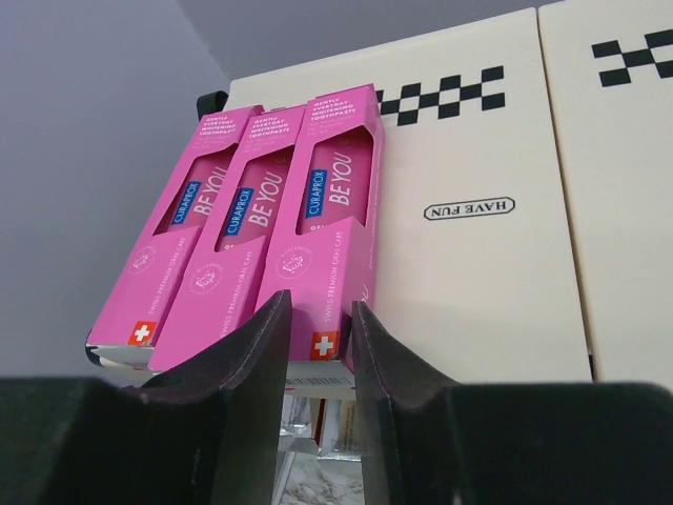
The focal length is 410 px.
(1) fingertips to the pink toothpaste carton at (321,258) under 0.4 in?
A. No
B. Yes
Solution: A.
